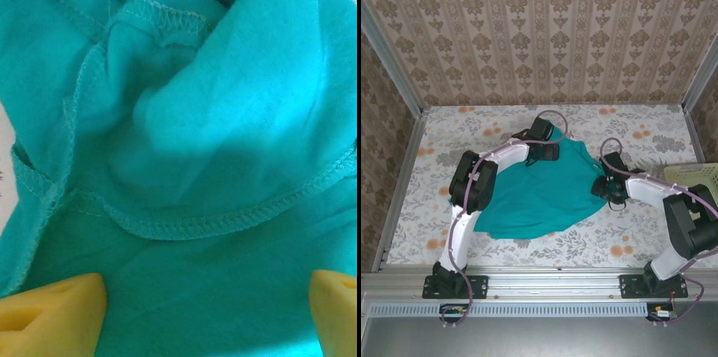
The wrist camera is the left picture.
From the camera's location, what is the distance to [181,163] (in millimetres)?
95

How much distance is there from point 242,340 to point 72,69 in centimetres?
10.7

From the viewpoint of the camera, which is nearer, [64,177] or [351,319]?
[351,319]

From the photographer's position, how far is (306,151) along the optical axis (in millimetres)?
100

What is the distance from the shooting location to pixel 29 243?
92 mm

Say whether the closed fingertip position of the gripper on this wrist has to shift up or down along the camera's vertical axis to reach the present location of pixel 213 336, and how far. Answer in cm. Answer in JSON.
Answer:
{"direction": "down", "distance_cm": 1.7}

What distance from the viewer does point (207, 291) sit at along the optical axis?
9.5 cm

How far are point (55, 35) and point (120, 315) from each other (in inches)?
3.77

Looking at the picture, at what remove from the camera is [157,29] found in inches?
4.08

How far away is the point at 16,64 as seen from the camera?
0.325 feet

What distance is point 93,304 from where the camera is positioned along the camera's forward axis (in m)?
0.088

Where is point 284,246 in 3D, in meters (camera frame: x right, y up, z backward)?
(0.037, -0.023, -0.097)

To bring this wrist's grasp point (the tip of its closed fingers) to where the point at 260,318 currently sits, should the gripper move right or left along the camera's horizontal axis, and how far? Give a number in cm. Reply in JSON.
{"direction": "right", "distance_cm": 1.9}

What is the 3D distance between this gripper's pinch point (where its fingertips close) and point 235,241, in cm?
1.7

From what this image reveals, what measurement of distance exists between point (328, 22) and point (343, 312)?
3.71 inches

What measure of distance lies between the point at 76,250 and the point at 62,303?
0.076ft

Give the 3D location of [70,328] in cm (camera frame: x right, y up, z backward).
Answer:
(-2.7, -3.8, -7.5)

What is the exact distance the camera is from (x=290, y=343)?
0.308ft

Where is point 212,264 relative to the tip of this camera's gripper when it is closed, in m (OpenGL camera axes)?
(0.002, 0.006, -0.003)

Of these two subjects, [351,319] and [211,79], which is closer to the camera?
[351,319]

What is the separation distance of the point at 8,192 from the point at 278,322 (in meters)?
0.099

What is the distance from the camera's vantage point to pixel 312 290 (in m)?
0.088

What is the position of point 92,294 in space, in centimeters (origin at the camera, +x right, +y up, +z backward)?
(-2.5, -3.4, -8.8)

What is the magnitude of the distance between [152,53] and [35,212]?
6.6 cm

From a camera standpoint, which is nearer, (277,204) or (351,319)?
(351,319)
